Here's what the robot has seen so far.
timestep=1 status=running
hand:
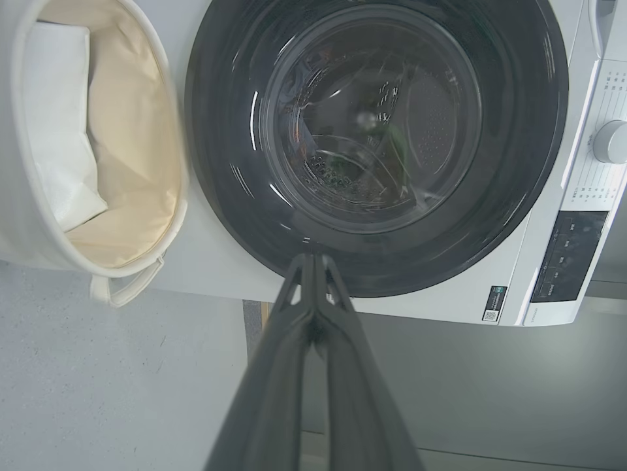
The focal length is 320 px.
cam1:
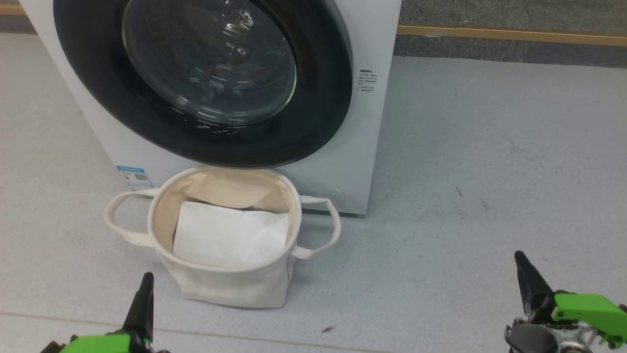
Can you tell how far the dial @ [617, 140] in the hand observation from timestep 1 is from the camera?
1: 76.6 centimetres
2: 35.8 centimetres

2

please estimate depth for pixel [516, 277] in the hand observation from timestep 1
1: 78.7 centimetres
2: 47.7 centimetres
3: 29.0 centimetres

2

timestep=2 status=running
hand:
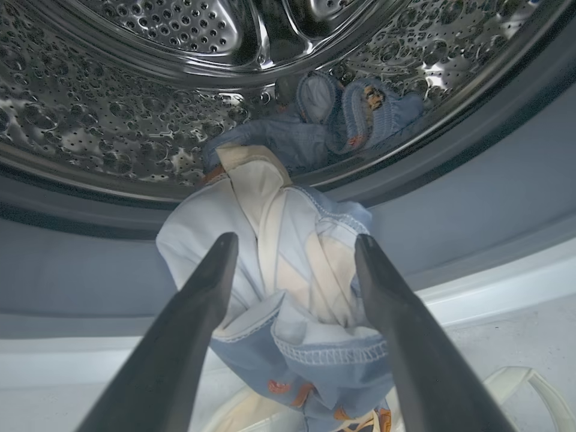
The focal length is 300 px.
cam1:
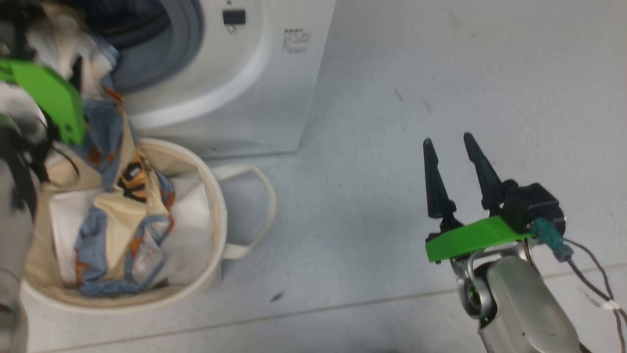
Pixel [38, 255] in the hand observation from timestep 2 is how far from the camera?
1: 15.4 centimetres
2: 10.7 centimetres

1

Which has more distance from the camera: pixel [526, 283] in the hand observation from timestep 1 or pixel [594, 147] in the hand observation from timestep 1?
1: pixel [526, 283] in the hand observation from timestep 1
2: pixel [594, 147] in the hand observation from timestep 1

1

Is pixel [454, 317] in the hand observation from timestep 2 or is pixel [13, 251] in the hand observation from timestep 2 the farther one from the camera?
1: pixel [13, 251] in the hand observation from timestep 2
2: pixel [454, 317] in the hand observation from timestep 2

2

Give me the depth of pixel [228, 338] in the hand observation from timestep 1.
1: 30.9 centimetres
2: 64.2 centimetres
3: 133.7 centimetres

3

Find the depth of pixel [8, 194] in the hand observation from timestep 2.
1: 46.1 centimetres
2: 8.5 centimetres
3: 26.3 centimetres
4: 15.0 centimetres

4

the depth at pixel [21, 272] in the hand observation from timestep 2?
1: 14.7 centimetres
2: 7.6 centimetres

1

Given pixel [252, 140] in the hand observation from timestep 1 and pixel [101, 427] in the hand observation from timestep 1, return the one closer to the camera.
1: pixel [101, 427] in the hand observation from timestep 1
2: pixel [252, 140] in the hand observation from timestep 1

2

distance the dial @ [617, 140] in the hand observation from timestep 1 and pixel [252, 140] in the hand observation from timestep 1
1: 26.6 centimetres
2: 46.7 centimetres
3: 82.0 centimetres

2

